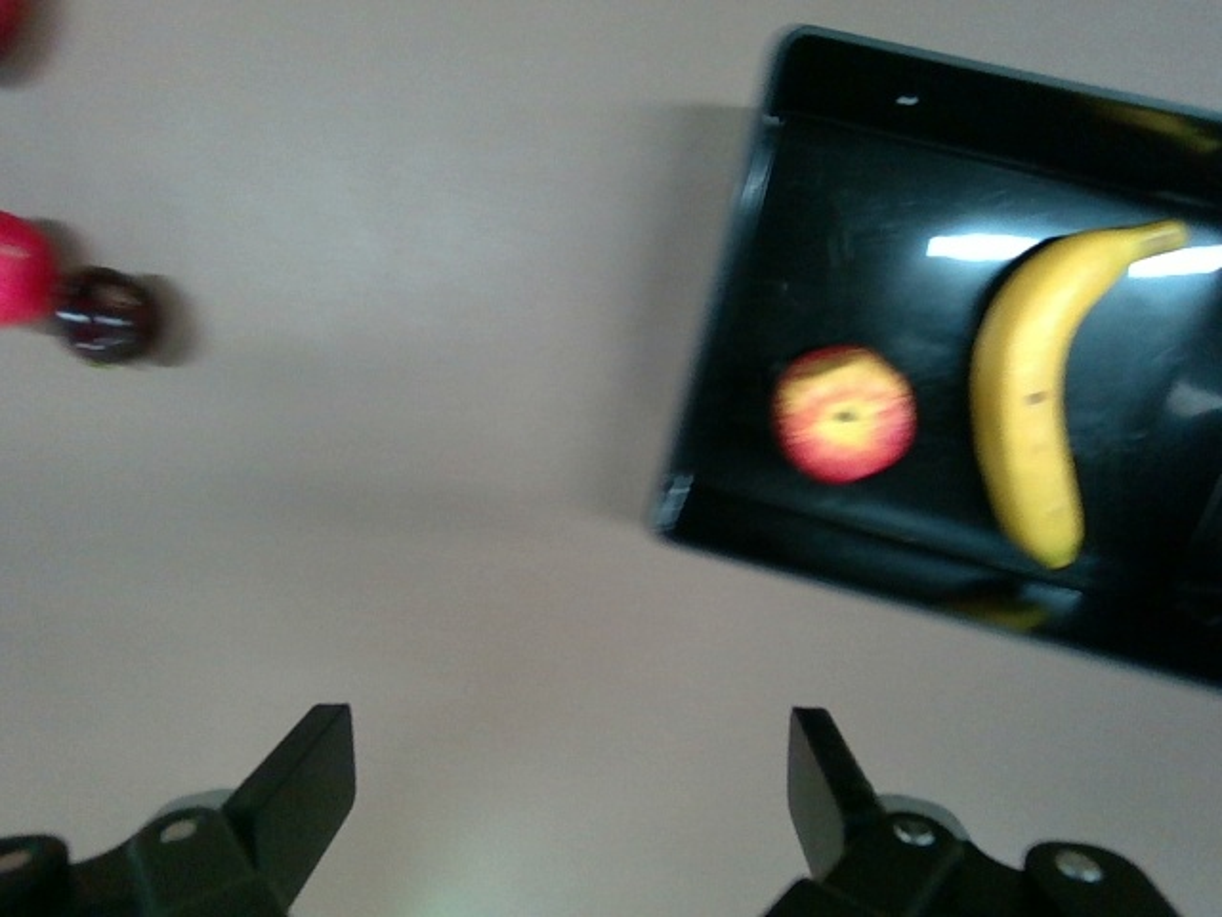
**Question:** With x increasing rightward, is the step dx from the image centre to the apple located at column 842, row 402 positive?
**Answer:** yes

**Question:** Which direction, right or left in the image, do you nudge the apple to move it nearer the banana?
**Answer:** right

**Question:** Which side edge of the image, left or right, would the banana reach first if pushed sideways along the shortest route out?
**Answer:** right

